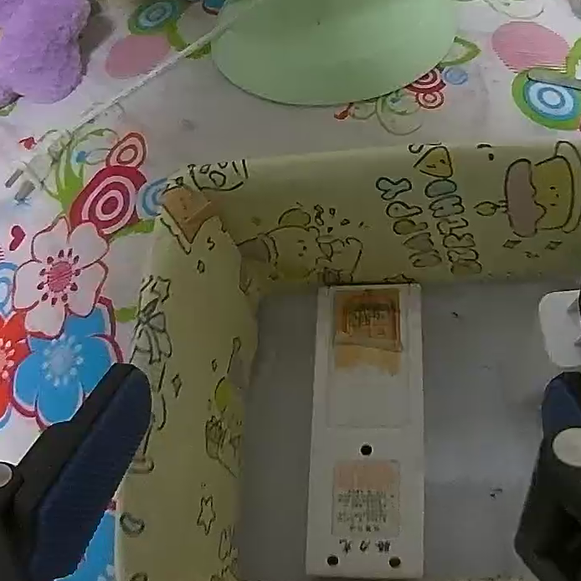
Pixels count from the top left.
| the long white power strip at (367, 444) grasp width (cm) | 4.3 |
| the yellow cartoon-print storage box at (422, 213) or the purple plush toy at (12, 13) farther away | purple plush toy |
